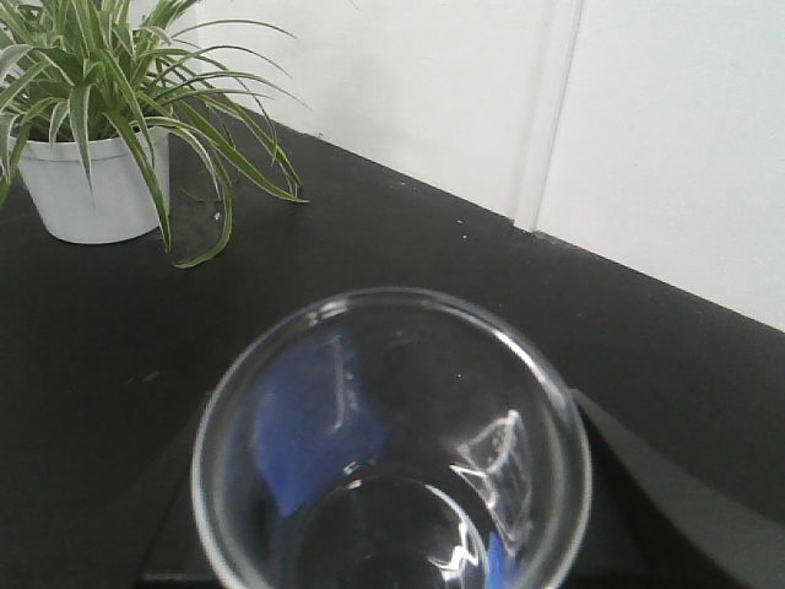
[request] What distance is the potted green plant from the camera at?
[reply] 0.620 m
